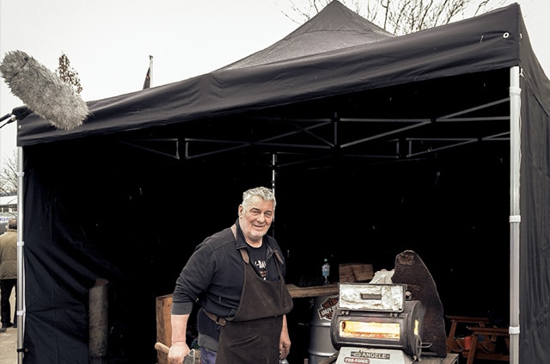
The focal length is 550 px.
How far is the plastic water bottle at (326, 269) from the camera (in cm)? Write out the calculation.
Edge pixels: (325, 258), (325, 283)
Real span ≈ 29.6 cm
Apparent span = 283 - 258 = 25 px
Depth = focal length × real span / apparent span = 550 × 29.6 / 25 = 651.2 cm
